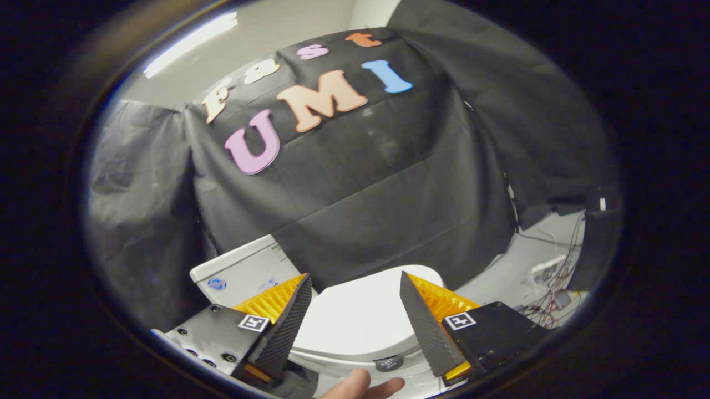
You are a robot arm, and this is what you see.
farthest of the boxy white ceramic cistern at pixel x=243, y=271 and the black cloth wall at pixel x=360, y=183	The black cloth wall.
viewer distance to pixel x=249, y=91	0.650 meters.
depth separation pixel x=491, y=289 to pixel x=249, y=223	0.191 meters.
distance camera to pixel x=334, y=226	0.766 meters.
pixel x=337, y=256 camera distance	0.768 meters.
